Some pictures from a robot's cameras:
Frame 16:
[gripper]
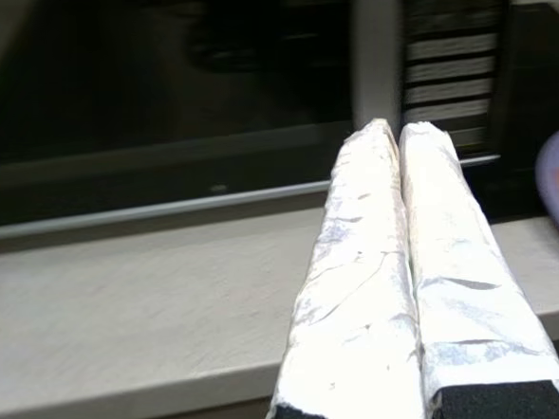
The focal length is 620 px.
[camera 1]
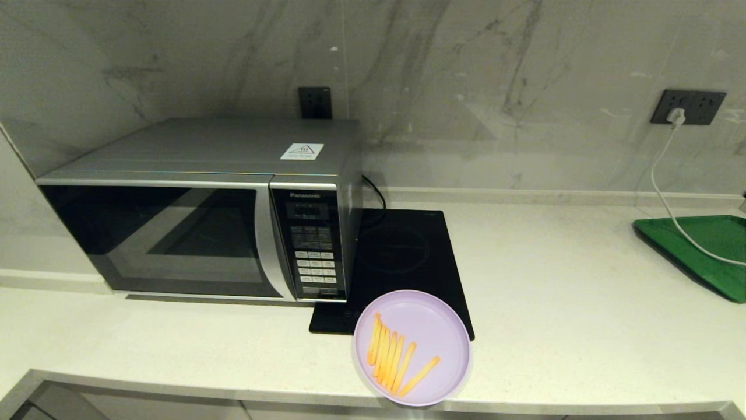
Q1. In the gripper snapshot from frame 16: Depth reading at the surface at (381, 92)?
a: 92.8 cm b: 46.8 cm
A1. b

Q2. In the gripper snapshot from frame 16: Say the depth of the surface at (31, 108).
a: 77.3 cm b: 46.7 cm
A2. b

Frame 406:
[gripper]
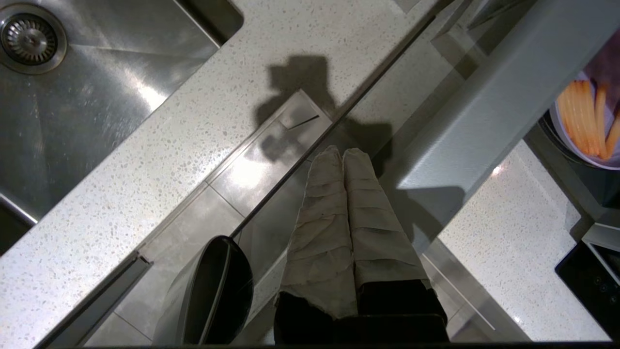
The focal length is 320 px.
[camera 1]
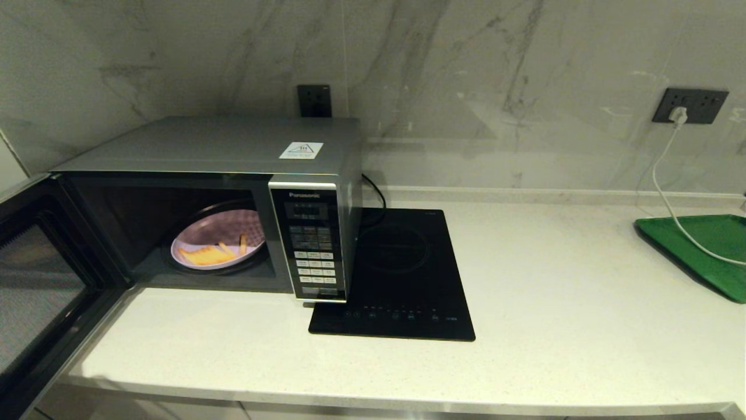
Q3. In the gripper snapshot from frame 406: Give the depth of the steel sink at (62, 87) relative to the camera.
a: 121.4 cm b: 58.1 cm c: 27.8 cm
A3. b

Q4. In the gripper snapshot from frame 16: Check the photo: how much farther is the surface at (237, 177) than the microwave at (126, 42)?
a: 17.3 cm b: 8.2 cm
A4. b

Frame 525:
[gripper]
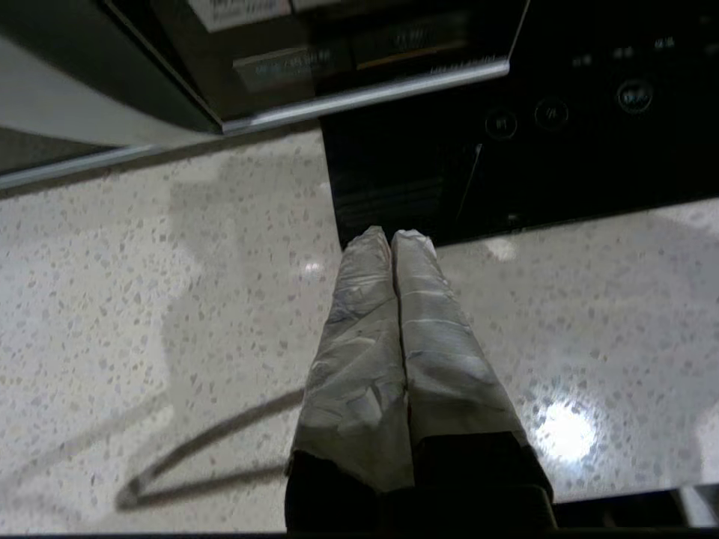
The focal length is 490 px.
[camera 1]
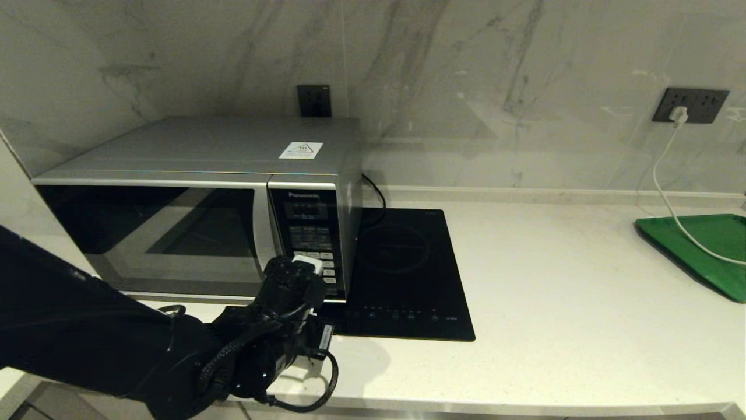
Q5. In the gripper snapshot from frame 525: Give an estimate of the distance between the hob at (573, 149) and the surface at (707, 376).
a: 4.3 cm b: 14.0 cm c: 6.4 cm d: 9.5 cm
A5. d

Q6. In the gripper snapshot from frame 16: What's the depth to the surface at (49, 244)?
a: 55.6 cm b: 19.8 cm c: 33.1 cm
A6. a

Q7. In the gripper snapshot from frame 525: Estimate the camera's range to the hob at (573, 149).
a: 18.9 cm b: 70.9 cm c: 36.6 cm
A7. a

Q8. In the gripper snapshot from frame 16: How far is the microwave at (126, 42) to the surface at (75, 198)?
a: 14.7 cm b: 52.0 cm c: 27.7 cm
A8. a

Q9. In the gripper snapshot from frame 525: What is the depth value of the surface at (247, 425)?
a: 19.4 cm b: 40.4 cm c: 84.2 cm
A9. a

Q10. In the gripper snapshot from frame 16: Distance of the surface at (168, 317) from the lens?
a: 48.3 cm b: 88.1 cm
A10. a

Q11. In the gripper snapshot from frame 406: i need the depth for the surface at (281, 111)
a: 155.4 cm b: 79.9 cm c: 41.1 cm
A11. c

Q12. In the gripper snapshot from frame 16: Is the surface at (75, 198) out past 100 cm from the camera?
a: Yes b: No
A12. b

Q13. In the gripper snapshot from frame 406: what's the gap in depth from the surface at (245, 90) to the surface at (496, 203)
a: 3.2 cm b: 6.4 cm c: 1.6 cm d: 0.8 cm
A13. b

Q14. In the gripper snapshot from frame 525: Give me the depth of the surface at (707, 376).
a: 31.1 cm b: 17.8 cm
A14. b

